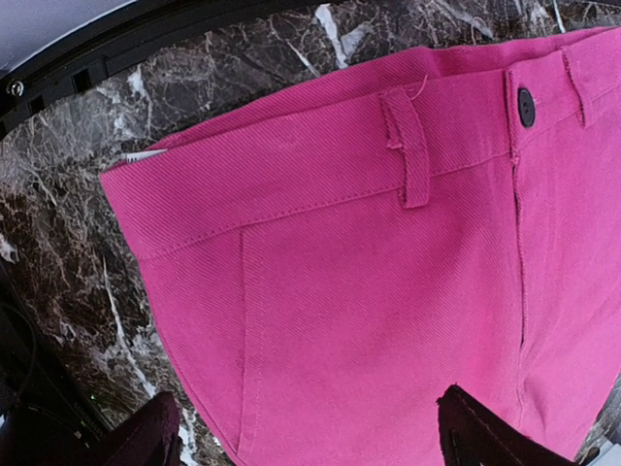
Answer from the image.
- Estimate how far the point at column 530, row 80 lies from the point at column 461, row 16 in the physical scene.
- approx. 4.8 cm
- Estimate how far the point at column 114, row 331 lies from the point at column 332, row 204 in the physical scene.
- approx. 12.5 cm
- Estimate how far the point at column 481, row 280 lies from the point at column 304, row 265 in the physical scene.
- approx. 9.6 cm
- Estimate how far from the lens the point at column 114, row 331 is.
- approx. 14.7 cm
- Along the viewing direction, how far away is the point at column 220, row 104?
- approx. 12.7 cm
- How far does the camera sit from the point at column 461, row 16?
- approx. 13.0 cm
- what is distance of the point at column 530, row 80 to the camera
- approx. 13.0 cm
